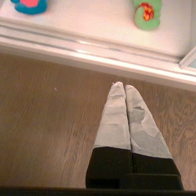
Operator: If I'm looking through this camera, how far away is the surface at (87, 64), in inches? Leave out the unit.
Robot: 27.7
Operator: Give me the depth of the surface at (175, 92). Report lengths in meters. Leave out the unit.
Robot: 0.719
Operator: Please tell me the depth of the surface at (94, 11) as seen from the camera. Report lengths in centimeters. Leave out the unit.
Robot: 71.2
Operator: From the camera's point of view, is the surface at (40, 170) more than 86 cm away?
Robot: no
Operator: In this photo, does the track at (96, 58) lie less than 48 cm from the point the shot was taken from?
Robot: no
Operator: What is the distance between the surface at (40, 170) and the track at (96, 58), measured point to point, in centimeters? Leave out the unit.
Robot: 45.3
